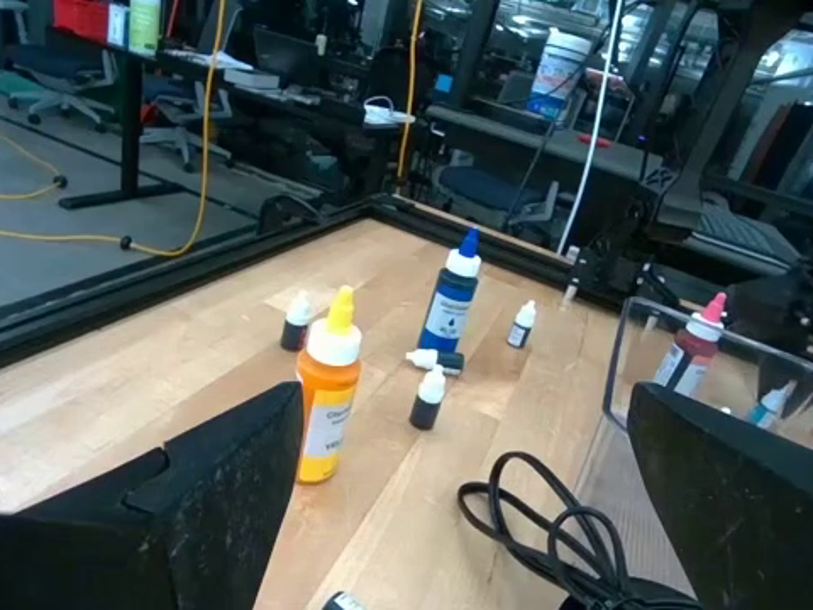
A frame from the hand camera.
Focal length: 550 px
From the camera's view, to catch the yellow-orange bottle at pixel x=327, y=365 before it topples sideways into the blue bottle at pixel x=456, y=285, put the support on its right or left side?
right

The gripper is over the blue bottle at pixel x=456, y=285 and must go to the yellow-orange bottle at pixel x=327, y=365. Which way across the image should it move, right or left?
left

First claim: the blue bottle at pixel x=456, y=285 is closer to the camera than the yellow-orange bottle at pixel x=327, y=365. Second claim: the yellow-orange bottle at pixel x=327, y=365 is closer to the camera than the blue bottle at pixel x=456, y=285. Which should be accepted, the second claim or the first claim?
the second claim

A robot reported the blue bottle at pixel x=456, y=285 as the more distant object compared with the yellow-orange bottle at pixel x=327, y=365. Was that report accurate?
yes

Suppose the image is a map with north at the top. Is the blue bottle at pixel x=456, y=285 north of the white cap at pixel x=434, y=383?
yes

